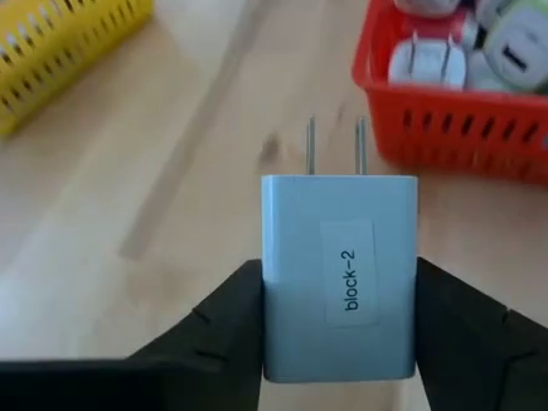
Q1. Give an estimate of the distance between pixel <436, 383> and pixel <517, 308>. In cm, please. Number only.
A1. 7.6

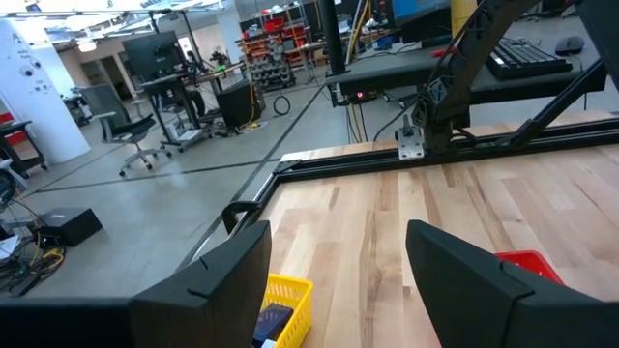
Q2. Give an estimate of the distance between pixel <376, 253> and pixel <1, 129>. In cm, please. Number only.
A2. 596.0

